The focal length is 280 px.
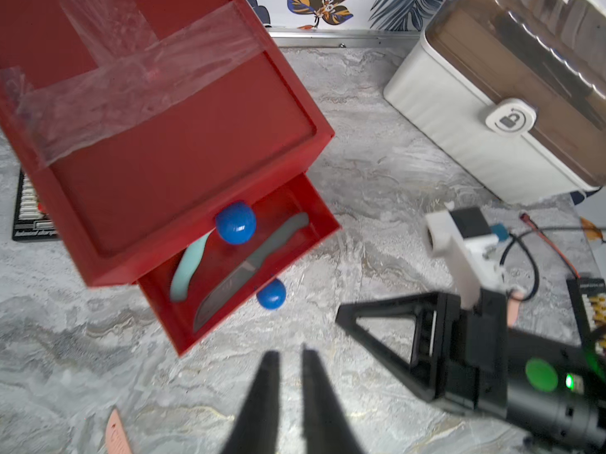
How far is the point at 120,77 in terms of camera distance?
177 millimetres

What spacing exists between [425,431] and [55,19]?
578 millimetres

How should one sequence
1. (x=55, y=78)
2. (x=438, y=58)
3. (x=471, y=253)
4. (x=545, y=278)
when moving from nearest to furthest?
1. (x=55, y=78)
2. (x=471, y=253)
3. (x=438, y=58)
4. (x=545, y=278)

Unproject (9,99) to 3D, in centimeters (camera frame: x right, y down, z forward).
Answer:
(-17.6, -7.2, 15.6)

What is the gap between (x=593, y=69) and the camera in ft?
1.110

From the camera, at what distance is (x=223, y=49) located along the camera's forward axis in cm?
19.9

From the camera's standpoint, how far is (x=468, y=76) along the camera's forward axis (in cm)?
38.8

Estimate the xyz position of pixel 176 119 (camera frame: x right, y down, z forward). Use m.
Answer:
(-0.086, -0.069, 0.183)

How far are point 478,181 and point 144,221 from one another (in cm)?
56.1

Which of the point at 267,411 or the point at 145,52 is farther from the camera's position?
the point at 145,52

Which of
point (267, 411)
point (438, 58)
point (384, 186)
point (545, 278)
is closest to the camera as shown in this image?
point (267, 411)

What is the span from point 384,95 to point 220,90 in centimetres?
39.4

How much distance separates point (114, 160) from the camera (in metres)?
0.168

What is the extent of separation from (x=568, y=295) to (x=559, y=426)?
500 millimetres

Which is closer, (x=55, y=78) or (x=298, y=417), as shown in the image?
(x=55, y=78)

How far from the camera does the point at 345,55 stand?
0.505m

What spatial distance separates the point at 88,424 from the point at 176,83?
0.366 metres

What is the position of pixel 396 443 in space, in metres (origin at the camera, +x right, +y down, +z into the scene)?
(0.128, 0.277, 0.407)

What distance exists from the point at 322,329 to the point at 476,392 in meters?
0.250

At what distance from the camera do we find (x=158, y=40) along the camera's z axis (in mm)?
188

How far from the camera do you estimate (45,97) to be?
16.2 centimetres

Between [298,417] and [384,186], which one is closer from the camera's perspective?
[298,417]

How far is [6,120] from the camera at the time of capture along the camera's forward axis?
154 mm
